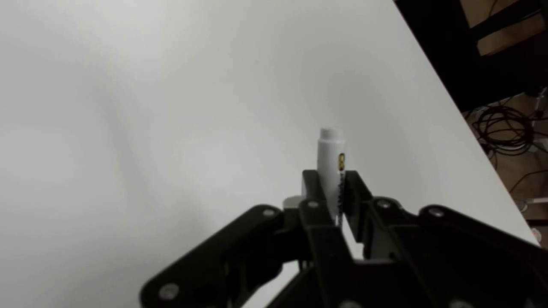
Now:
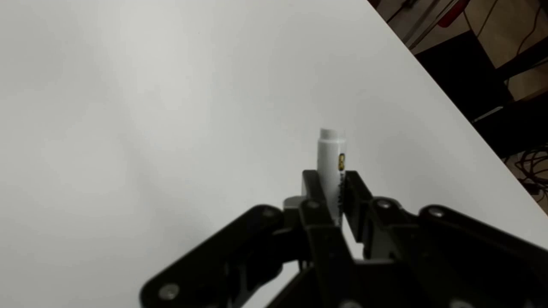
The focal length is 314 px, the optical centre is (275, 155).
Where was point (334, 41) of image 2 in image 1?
out of view
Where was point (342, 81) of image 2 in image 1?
[311, 15]
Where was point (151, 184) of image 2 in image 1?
[91, 110]
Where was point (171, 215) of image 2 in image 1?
[115, 145]
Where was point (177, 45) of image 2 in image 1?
out of view
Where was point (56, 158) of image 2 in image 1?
out of view
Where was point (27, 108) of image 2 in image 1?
out of view
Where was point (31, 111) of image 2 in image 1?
out of view
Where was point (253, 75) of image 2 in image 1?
out of view
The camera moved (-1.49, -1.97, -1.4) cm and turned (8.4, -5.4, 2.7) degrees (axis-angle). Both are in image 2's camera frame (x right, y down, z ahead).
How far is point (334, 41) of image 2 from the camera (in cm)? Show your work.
In image 1: out of view, so can't triangulate
Depth by eye ≈ 45.4 cm
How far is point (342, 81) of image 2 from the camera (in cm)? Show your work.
In image 1: (311, 15)
Lens distortion: small
With the camera's turn undone = (311, 15) rotated by (-8.4, 5.4, -2.7) degrees = (333, 64)
Disparity in y = 64 - 81 = -17 px
Pixels from centre = 64 - 155 = -91 px
Depth = (focal length × move down - pixels from centre × move ahead) / disparity = (314 × (-1.97) - (-91) × (-1.4)) / (-17) = (-618.58 - 127.4) / (-17) = -745.98 / (-17) = 43.9 cm
